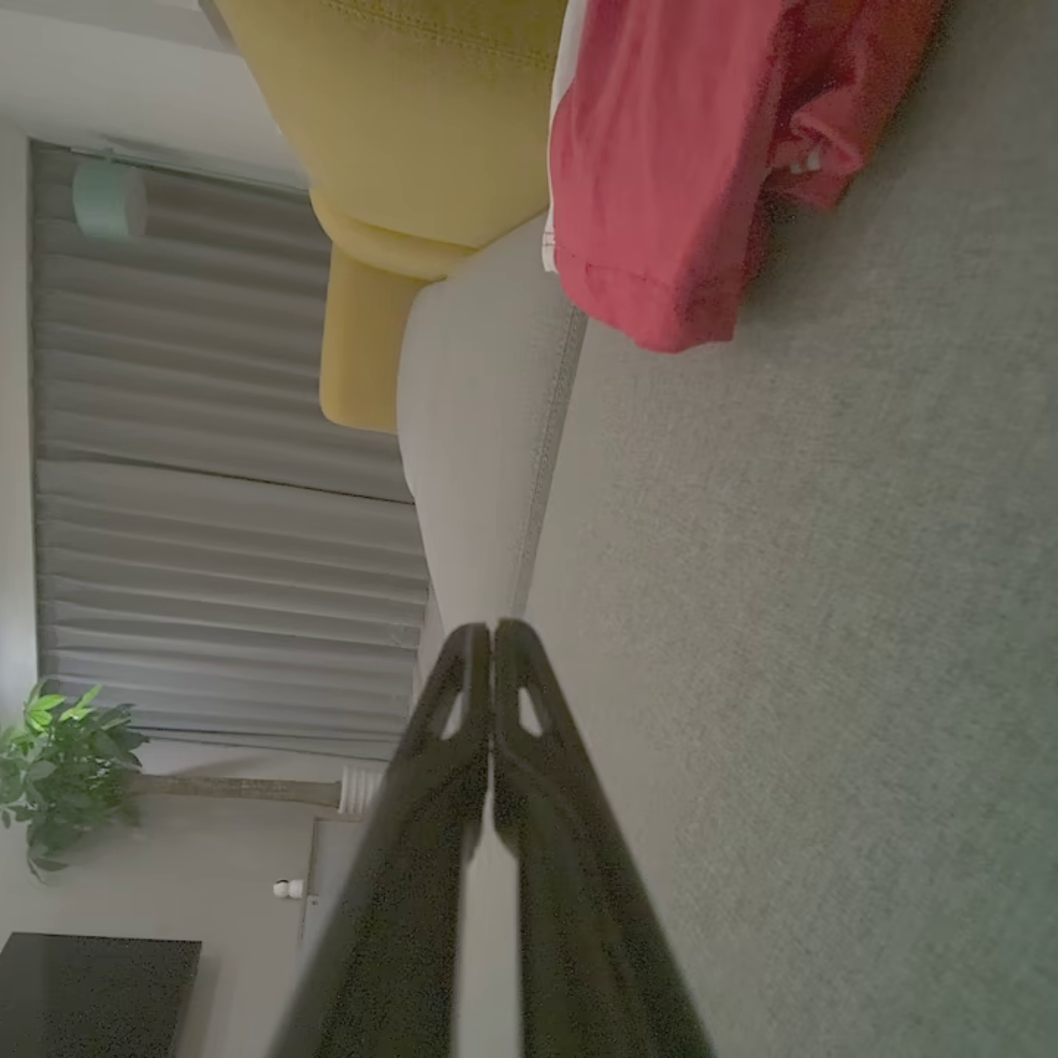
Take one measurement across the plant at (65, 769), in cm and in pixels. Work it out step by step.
True span ≈ 77.3 cm
Endpoints: (56, 871), (71, 704)
Apparent span = sqrt((71 - 56)^2 + (871 - 704)^2) = 168 px
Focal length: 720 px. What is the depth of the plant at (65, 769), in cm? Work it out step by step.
Depth = focal length * true span / apparent span = 720 * 77.3 / 168 = 331.3 cm
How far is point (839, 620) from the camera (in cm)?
17.2
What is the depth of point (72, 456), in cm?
370.4
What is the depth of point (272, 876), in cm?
345.1
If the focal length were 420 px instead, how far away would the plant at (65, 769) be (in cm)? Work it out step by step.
Depth = focal length * true span / apparent span = 420 * 77.3 / 168 = 193.2 cm
